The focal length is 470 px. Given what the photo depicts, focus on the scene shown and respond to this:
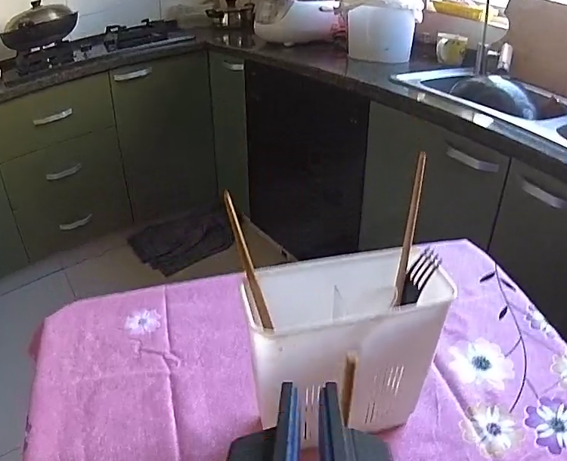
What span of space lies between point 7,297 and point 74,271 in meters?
0.309

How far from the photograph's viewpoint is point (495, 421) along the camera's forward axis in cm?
37.8

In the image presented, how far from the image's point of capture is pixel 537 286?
0.831 m

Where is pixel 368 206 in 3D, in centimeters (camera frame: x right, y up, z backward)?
(22.8, 6.6, -123.8)

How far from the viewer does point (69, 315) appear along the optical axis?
51.5cm

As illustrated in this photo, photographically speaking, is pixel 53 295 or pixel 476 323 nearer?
pixel 476 323

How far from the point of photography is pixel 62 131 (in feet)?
5.008

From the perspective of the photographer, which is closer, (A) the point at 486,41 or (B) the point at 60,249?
(A) the point at 486,41

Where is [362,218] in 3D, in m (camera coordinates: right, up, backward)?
(0.218, 0.036, -1.275)

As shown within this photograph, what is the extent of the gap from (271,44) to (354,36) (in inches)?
14.54

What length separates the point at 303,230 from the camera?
62.05 inches

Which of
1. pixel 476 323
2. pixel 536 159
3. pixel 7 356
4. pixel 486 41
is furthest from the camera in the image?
pixel 7 356

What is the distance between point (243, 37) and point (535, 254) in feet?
4.380

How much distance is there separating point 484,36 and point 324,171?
0.632 metres

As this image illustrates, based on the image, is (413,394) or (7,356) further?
(7,356)

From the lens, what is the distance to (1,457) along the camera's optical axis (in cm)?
103.8

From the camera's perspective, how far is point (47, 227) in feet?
5.425

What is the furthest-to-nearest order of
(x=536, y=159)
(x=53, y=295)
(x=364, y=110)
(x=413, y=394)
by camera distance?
(x=53, y=295)
(x=364, y=110)
(x=536, y=159)
(x=413, y=394)

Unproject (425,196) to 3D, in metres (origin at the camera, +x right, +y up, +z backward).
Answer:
(0.327, 0.083, -1.046)

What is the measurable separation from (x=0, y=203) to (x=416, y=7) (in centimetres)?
154.6

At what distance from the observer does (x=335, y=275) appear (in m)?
0.338

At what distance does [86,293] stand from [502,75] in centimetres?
157.8

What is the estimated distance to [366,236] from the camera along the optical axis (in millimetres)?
1286
